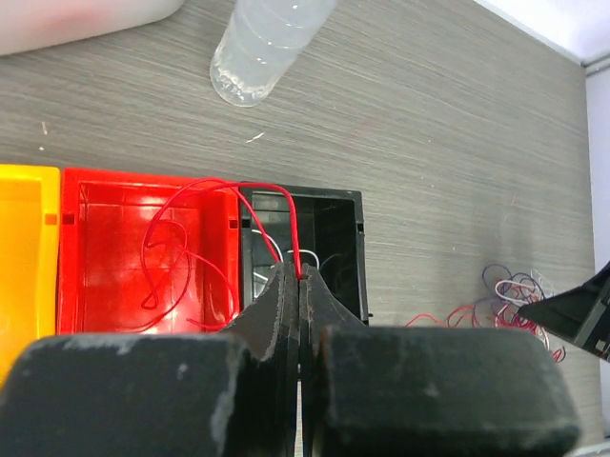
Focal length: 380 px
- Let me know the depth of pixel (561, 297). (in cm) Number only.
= 42.1
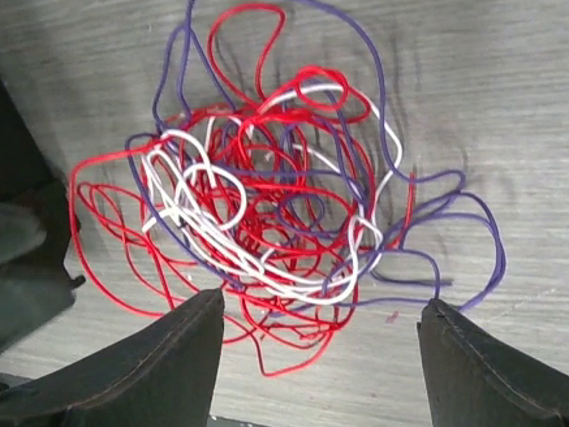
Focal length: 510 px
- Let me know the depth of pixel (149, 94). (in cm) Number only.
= 26.0
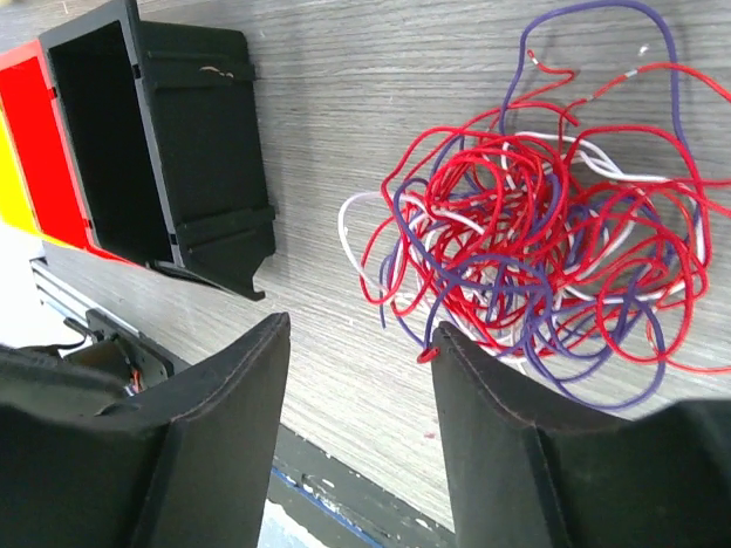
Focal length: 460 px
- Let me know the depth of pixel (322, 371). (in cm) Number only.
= 33.8
